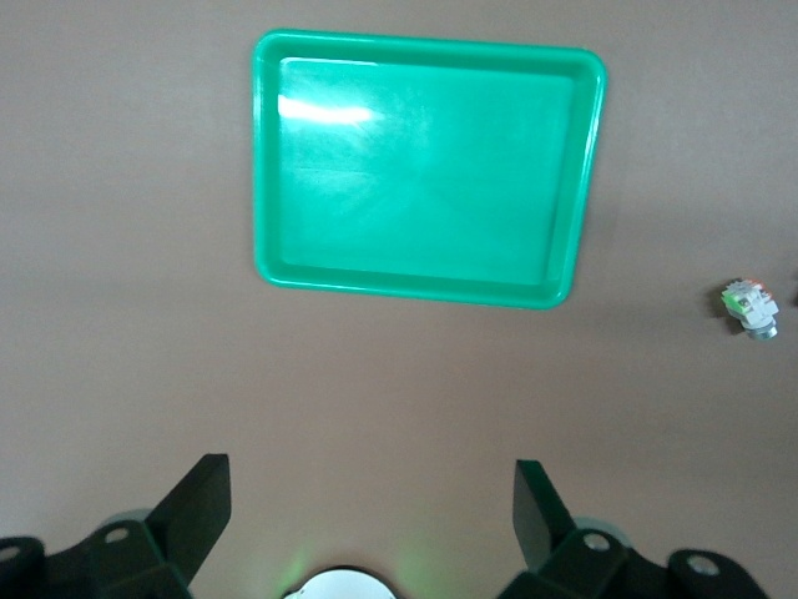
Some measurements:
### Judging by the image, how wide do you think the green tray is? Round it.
about 34 cm

